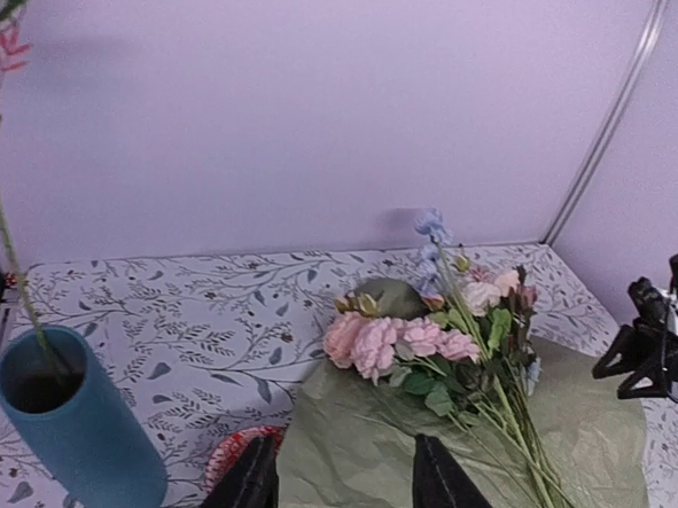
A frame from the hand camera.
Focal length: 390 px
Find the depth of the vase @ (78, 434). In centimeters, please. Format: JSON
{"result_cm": 17.8}
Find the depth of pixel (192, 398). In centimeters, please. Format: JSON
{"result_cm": 40.8}
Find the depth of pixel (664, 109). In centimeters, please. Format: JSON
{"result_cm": 59.8}
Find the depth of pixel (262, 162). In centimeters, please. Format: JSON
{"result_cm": 53.6}
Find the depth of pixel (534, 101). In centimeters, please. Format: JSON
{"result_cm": 62.5}
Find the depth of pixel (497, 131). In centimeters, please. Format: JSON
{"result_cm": 64.4}
